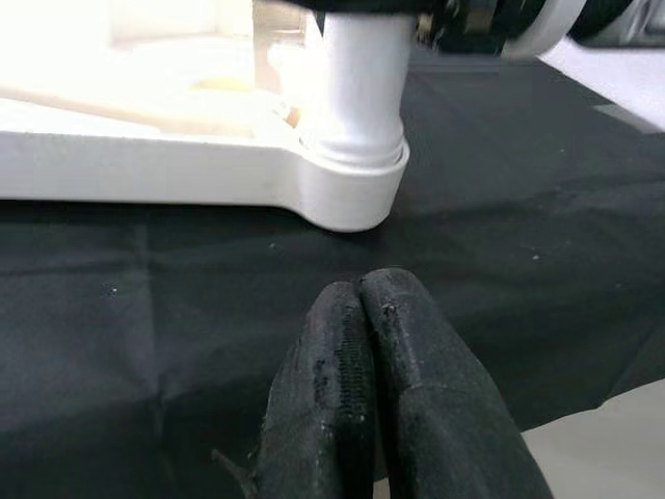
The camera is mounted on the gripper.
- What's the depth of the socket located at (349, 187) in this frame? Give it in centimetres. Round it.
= 22
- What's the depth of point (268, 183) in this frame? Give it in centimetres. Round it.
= 23
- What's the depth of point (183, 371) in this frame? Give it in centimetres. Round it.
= 17
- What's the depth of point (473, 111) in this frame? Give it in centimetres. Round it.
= 41
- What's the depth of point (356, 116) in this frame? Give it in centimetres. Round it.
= 20
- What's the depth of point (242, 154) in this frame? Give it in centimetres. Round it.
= 22
